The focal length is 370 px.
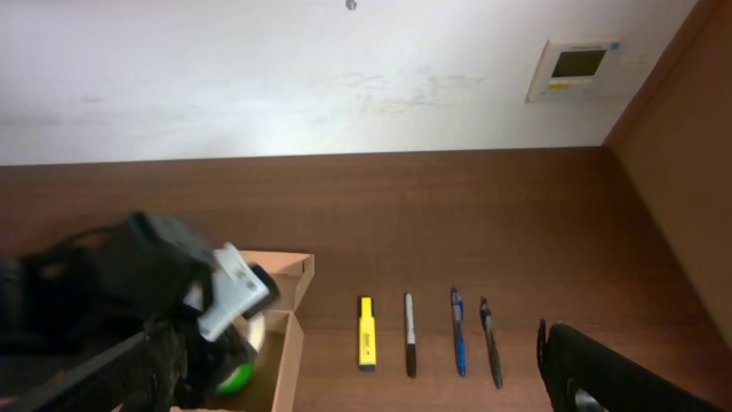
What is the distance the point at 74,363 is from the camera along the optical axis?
0.233 meters

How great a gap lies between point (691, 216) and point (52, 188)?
1286mm

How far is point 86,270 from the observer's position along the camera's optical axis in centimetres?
25.2

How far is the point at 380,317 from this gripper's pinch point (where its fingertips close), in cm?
54.9

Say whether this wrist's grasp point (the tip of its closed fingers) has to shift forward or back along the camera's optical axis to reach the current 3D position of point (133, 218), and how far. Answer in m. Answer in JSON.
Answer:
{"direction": "forward", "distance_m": 0.165}

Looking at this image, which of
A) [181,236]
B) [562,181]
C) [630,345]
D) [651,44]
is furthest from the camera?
[562,181]

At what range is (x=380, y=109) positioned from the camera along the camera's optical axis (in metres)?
0.764

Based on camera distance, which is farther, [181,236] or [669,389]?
[181,236]

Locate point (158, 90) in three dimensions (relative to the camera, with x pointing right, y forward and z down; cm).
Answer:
(-39.8, 71.9, -22.2)

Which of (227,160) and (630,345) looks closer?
(630,345)

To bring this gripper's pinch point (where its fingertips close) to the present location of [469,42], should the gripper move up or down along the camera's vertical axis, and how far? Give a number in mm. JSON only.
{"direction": "up", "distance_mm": 321}

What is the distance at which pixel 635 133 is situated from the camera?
769 millimetres

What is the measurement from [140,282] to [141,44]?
0.569 m

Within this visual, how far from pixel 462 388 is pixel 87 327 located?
0.492 meters

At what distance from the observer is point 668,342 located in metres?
0.581

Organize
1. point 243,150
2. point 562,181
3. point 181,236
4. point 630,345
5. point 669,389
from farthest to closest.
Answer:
point 243,150 → point 562,181 → point 630,345 → point 181,236 → point 669,389

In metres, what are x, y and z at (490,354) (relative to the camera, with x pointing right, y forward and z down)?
(0.199, 0.578, 0.233)

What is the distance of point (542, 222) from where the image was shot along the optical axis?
0.725 m

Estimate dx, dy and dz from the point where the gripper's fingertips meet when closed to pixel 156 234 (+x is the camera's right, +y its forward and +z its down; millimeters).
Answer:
(-141, 157, -15)

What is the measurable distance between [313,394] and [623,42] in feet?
2.599

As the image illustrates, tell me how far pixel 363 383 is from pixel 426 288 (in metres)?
0.188

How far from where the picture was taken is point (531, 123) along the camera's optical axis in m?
0.797

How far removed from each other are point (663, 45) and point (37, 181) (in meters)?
1.317

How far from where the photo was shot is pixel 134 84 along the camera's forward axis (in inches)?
27.82

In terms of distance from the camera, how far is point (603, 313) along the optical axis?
2.007 ft

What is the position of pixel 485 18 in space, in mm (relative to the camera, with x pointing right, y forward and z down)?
(207, 621, -313)
